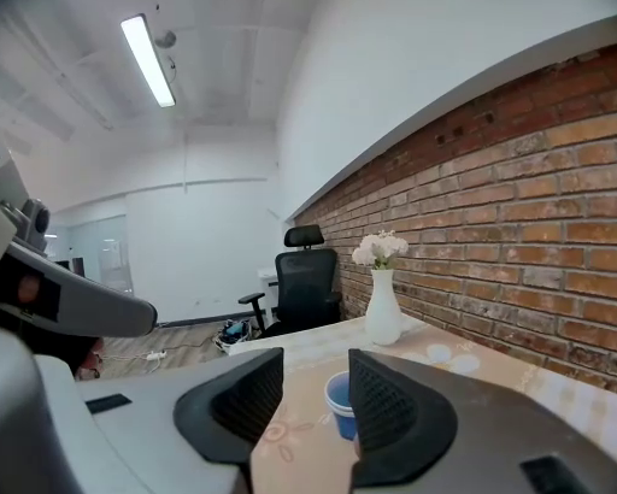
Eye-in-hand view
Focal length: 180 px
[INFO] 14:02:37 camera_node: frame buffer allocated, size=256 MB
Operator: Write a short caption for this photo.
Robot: Robot gripper above a table in an office
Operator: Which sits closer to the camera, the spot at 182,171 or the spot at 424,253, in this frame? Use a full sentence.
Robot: Of the spot at 182,171 and the spot at 424,253, nearest the camera position is the spot at 424,253.
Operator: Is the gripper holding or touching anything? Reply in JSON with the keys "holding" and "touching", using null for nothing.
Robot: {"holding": null, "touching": null}
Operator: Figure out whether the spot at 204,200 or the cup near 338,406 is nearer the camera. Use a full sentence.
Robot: Comparing how far the cup near 338,406 and the spot at 204,200 are from the camera, the nearer is the cup near 338,406.
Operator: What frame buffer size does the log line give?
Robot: The log line gives a frame buffer size of 256 MB.
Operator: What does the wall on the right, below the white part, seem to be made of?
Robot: Brick
